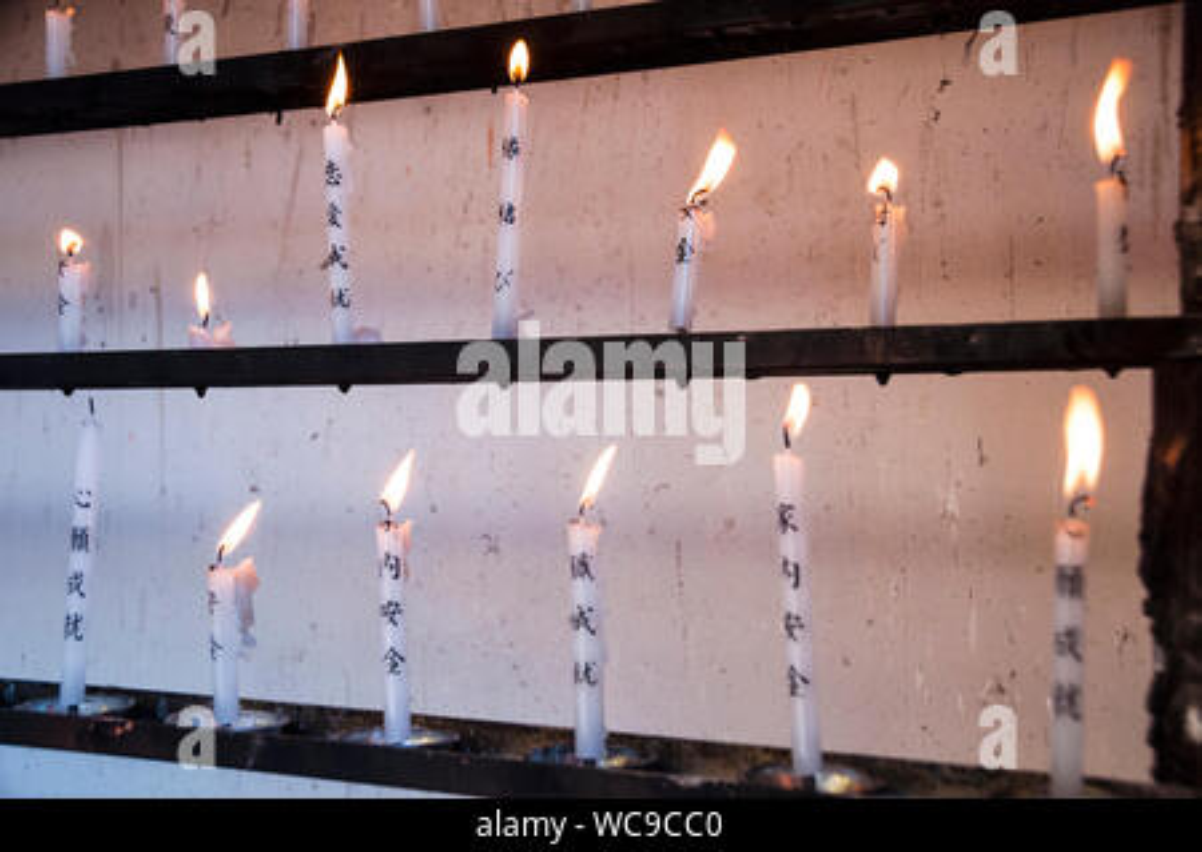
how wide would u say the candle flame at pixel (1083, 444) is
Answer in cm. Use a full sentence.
In reality, the candle flame at pixel (1083, 444) is 1.3 centimetres wide.
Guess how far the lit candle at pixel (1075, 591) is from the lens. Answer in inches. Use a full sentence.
Measured from the camera, the lit candle at pixel (1075, 591) is 24.4 inches away.
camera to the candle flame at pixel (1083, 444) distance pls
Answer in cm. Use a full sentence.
From where the picture was taken, the candle flame at pixel (1083, 444) is about 63.2 centimetres away.
